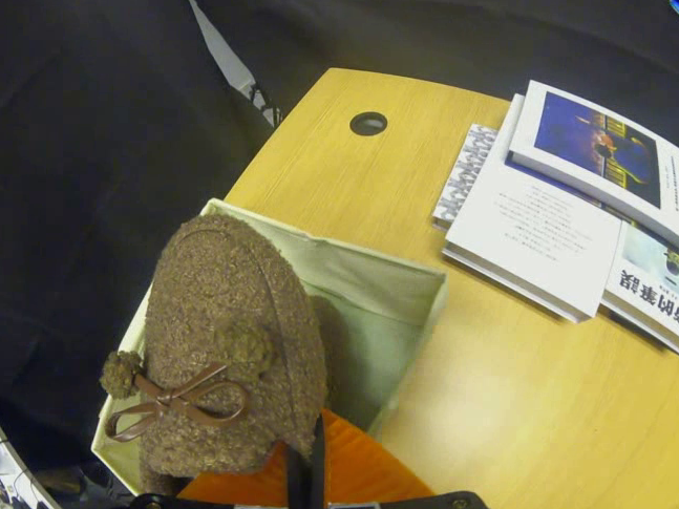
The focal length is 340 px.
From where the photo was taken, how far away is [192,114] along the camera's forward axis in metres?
0.734

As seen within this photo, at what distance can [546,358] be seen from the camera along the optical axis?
0.312 meters

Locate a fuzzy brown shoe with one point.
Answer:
[230, 350]

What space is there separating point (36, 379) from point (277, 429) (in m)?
0.989

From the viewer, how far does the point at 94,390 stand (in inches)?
31.02

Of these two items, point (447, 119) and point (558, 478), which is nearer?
point (558, 478)

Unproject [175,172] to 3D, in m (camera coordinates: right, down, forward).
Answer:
(-0.410, -0.247, 0.786)

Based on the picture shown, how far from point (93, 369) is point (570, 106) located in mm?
1255

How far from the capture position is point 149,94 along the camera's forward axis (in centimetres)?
61.6

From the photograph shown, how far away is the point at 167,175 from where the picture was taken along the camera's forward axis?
0.772 metres

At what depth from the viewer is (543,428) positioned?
27.5 centimetres

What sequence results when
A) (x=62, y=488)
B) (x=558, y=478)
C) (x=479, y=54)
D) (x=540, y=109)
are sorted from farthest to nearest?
(x=62, y=488)
(x=479, y=54)
(x=540, y=109)
(x=558, y=478)

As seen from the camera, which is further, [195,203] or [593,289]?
[195,203]

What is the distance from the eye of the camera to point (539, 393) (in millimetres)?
296

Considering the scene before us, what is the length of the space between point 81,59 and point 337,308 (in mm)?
735

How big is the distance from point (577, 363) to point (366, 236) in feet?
1.017

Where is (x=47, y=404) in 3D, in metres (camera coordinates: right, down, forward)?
(-0.846, 0.488, 0.638)

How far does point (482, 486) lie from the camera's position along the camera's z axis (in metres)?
0.261

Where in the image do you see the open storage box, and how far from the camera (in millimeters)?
[398, 292], 270 millimeters

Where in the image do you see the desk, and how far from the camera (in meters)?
(550, 414), 0.281 meters
